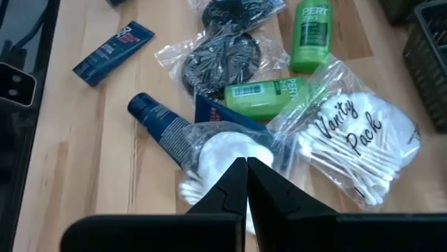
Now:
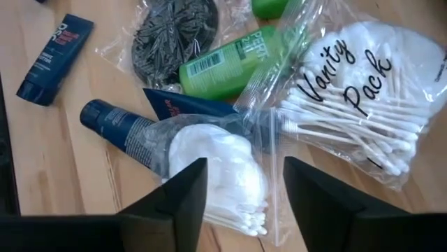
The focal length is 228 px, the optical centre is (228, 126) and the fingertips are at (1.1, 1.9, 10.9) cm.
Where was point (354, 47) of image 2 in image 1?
[358, 108]
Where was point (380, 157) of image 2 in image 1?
[364, 188]
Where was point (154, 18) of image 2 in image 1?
[211, 46]
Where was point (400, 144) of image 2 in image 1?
[379, 181]
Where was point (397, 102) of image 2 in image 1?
[381, 151]
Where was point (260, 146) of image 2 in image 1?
[281, 159]
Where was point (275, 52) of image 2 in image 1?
[303, 96]
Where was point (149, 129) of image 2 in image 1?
[193, 127]
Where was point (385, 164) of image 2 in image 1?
[367, 195]
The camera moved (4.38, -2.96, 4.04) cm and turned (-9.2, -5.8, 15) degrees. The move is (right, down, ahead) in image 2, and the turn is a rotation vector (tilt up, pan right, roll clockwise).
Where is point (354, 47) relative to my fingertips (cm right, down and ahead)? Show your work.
Match in image 1: (358, 108)
Lens distortion: small
With the camera's turn undone = (358, 108) rotated by (9.2, 5.8, -15) degrees = (381, 28)
Shift in x = 381 - 354 = 27 px
Pixels from centre = 381 - 228 = 153 px
Depth = (focal length × move right - pixels from centre × move ahead) / shift = (228 × 4.38 - 153 × 4.04) / 27 = (998.64 - 618.12) / 27 = 380.52 / 27 = 14.1 cm
Right of the camera = (x - centre x) × depth / focal length = (354 - 228) × 14.1 / 228 = 7.8 cm
Down from the camera = (y - centre y) × depth / focal length = (47 - 126) × 14.1 / 228 = -4.9 cm
From the fingertips = (right, down, depth) - fingertips = (7.8, -4.9, 14.1) - (1.1, 1.9, 10.9) = (6.7, -6.8, 3.2) cm
Would the fingertips close on that exact spot? no
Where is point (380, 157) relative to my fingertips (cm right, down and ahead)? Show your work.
Match in image 1: (364, 188)
Lens distortion: small
With the camera's turn undone = (364, 188) rotated by (9.2, 5.8, -15) degrees = (402, 112)
Shift in y = 112 - 157 = -45 px
Pixels from centre = 112 - 126 = -14 px
Depth = (focal length × move down - pixels from centre × move ahead) / shift = (228 × (-2.96) - (-14) × 4.04) / (-45) = (-674.88 - (-56.56)) / (-45) = -618.32 / (-45) = 13.7 cm
Right of the camera ≈ 9.3 cm
Down from the camera ≈ 1.9 cm
From the fingertips = (right, down, depth) - fingertips = (9.3, 1.9, 13.7) - (1.1, 1.9, 10.9) = (8.2, 0.0, 2.8) cm
Would the fingertips close on that exact spot? no
